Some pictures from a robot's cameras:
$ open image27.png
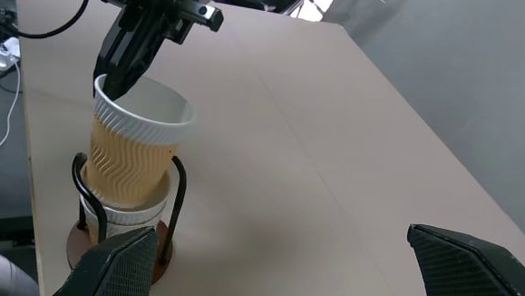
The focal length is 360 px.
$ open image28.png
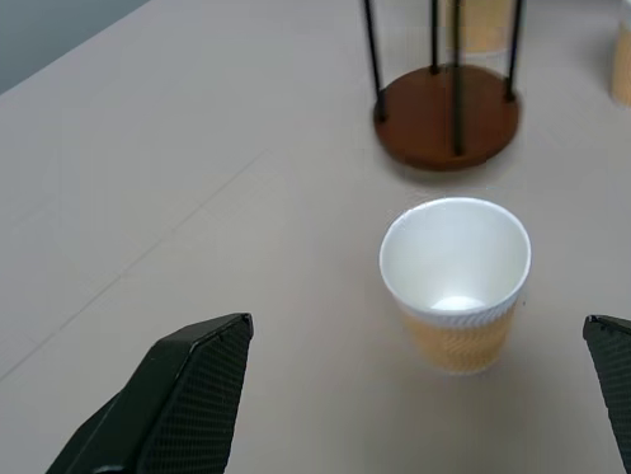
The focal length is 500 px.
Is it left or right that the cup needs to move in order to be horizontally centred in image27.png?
Right
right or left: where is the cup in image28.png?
Right
